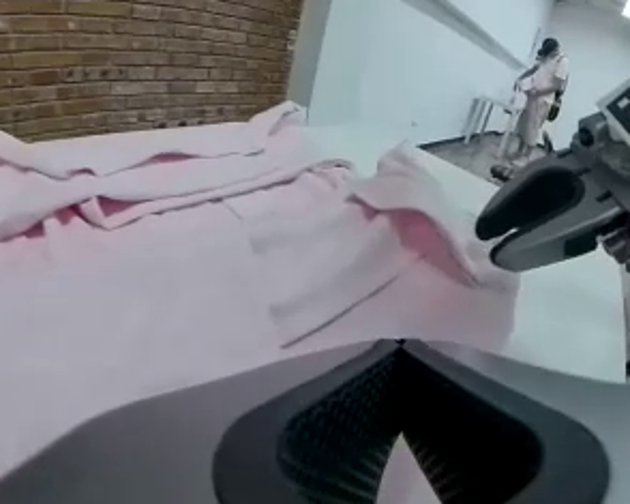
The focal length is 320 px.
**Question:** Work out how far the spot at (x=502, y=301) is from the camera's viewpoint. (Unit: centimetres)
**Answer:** Maybe 24.8 cm.

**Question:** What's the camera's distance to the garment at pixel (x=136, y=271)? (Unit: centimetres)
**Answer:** It's 22.5 cm away.

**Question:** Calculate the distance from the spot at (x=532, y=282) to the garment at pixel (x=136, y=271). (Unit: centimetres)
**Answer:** 36.1 cm

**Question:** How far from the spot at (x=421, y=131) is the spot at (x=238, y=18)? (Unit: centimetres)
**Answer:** Just about 234.1 cm.

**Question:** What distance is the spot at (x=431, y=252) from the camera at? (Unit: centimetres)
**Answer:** 27.6 cm, roughly.

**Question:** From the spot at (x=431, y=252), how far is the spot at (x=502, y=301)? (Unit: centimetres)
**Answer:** I get 7.6 cm.

